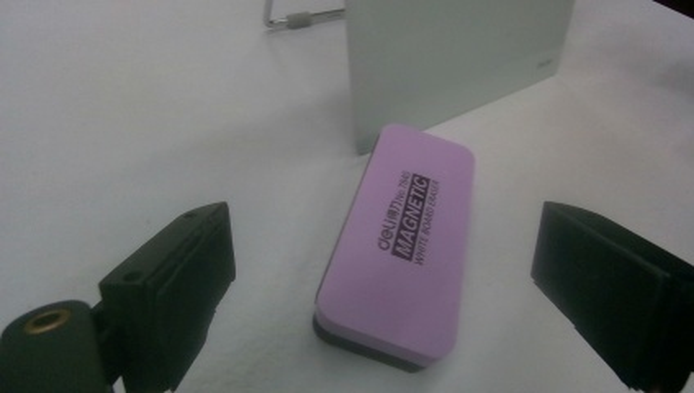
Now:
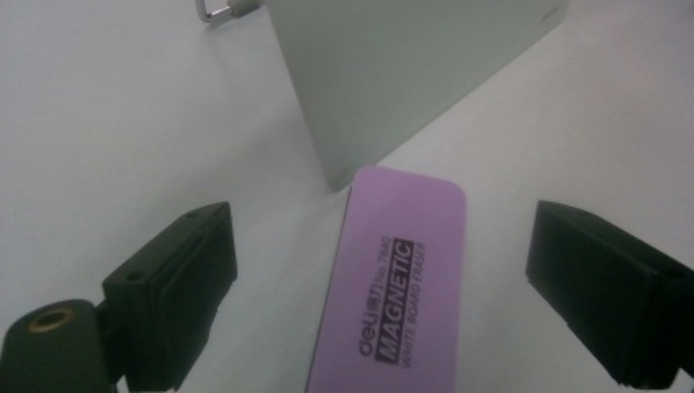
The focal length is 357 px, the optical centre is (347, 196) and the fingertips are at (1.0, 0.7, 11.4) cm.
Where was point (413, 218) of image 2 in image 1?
[430, 163]
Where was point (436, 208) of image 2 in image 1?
[450, 160]
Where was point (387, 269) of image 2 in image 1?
[406, 193]
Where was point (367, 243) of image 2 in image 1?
[389, 173]
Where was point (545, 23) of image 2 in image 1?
[541, 71]
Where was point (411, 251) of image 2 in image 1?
[427, 184]
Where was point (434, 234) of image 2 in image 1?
[448, 177]
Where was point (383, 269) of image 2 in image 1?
[403, 192]
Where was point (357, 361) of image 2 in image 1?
[375, 252]
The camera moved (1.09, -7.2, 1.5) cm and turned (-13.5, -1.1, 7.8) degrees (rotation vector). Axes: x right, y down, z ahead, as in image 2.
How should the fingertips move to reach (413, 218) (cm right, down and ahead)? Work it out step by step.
Same point in image 1: (430, 163)
Lens distortion: small
Without the rotation = (430, 163) rotated by (13.5, 1.1, -7.8) degrees = (431, 62)
Parallax in y = 62 - 218 = -156 px
Pixels from centre = 62 - 196 = -134 px
Depth = (focal length * move down - pixels from centre * move ahead) / parallax = (357 * (-7.2) - (-134) * 1.5) / (-156) = (-2570.4 - (-201)) / (-156) = -2369.4 / (-156) = 15.2 cm
Right of the camera = (x - centre x) * depth / focal length = (413 - 347) * 15.2 / 357 = 2.8 cm
Down from the camera = (y - centre y) * depth / focal length = (218 - 196) * 15.2 / 357 = 0.9 cm
From the fingertips = (right, down, depth) - fingertips = (2.8, 0.9, 15.2) - (1.0, 0.7, 11.4) = (1.8, 0.2, 3.8) cm
Between the fingers? no
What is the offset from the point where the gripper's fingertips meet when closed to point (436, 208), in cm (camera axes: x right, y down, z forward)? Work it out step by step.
Same point in image 1: (450, 160)
Lens distortion: small
Without the rotation = (450, 160) rotated by (13.5, 1.1, -7.8) degrees = (452, 56)
Parallax in y = 56 - 208 = -152 px
Pixels from centre = 56 - 196 = -140 px
Depth = (focal length * move down - pixels from centre * move ahead) / parallax = (357 * (-7.2) - (-140) * 1.5) / (-152) = (-2570.4 - (-210)) / (-152) = -2360.4 / (-152) = 15.5 cm
Right of the camera = (x - centre x) * depth / focal length = (436 - 347) * 15.5 / 357 = 3.9 cm
Down from the camera = (y - centre y) * depth / focal length = (208 - 196) * 15.5 / 357 = 0.5 cm
From the fingertips = (right, down, depth) - fingertips = (3.9, 0.5, 15.5) - (1.0, 0.7, 11.4) = (2.9, -0.2, 4.1) cm
Between the fingers? no
